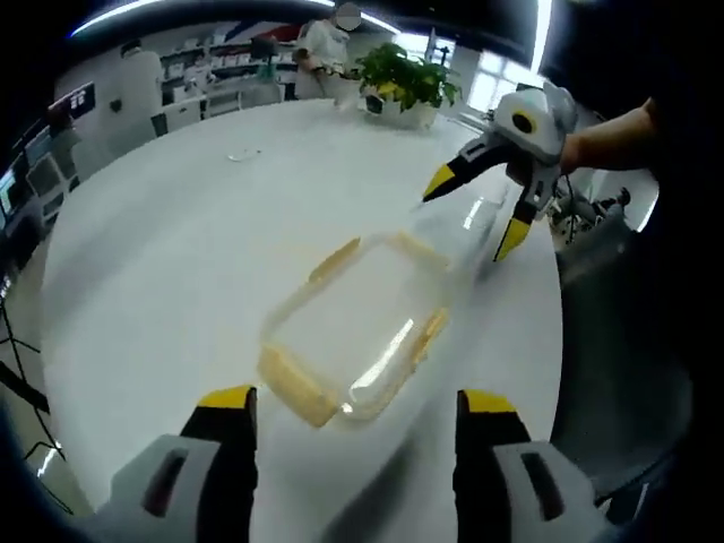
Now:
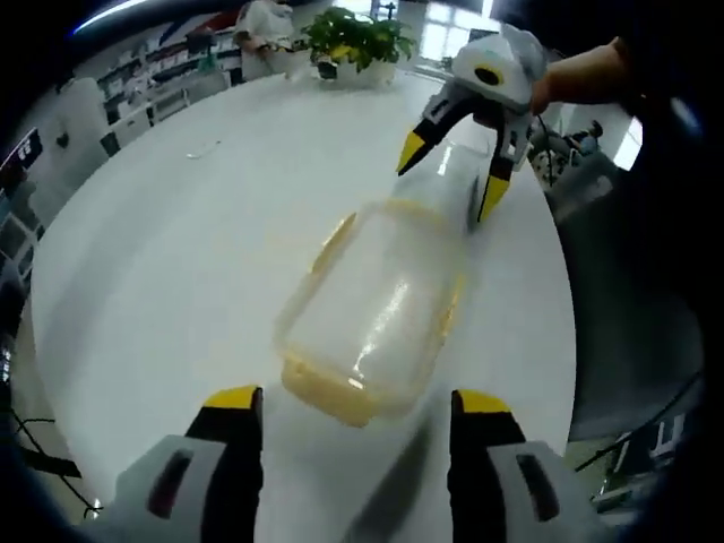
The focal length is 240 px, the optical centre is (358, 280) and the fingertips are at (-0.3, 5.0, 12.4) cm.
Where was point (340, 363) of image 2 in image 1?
[313, 366]
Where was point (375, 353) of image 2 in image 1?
[351, 368]
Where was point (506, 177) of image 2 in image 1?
[528, 221]
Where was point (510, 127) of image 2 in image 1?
[538, 176]
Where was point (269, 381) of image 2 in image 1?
[248, 369]
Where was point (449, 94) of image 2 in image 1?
[487, 140]
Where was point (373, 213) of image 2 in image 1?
[380, 242]
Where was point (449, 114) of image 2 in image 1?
[483, 156]
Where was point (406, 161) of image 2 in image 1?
[434, 188]
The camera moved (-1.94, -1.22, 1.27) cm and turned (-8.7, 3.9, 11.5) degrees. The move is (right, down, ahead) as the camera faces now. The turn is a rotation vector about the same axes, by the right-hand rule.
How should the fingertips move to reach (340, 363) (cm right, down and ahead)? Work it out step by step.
Same point in image 1: (313, 366)
Lens distortion: small
Without the rotation = (313, 366) rotated by (8.7, -3.9, -11.5) degrees = (312, 336)
Shift in x = 312 - 340 = -28 px
Pixels from centre = 312 - 358 = -46 px
Depth = (focal length * move right - pixels from centre * move ahead) / shift = (240 * (-1.94) - (-46) * 1.27) / (-28) = (-465.6 - (-58.42)) / (-28) = -407.18 / (-28) = 14.5 cm
Right of the camera ≈ -1.2 cm
Down from the camera ≈ 5.3 cm
From the fingertips = (right, down, depth) - fingertips = (-1.2, 5.3, 14.5) - (-0.3, 5.0, 12.4) = (-0.9, 0.3, 2.1) cm
Between the fingers? no
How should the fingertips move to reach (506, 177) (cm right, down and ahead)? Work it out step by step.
Same point in image 1: (528, 221)
Lens distortion: too large to triangulate
Depth ≈ 18.2 cm
Right of the camera ≈ 14.2 cm
Down from the camera ≈ -9.9 cm
From the fingertips = (right, down, depth) - fingertips = (14.2, -9.9, 18.2) - (-0.3, 5.0, 12.4) = (14.5, -14.9, 5.8) cm
Between the fingers? no
